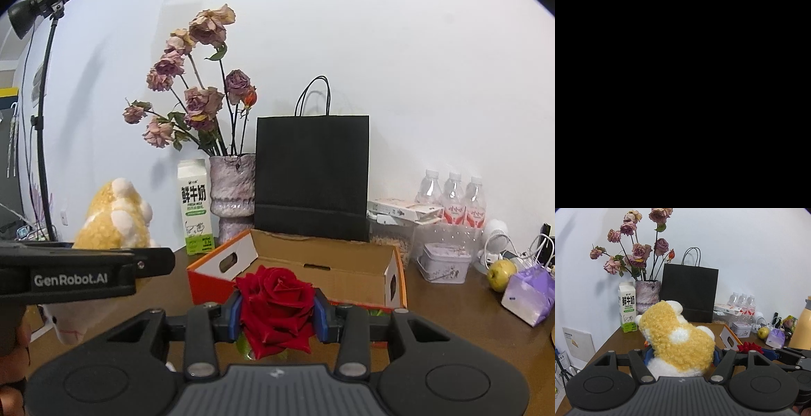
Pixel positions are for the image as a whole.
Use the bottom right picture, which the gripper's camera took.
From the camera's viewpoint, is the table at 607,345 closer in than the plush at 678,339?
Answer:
no
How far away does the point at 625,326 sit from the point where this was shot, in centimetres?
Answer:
~51.5 cm
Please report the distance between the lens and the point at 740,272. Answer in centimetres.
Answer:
~61.5 cm
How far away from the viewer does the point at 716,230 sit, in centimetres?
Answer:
~53.7 cm
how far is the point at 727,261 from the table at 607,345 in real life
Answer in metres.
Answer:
~0.728 m
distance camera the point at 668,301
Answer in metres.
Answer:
~0.136 m
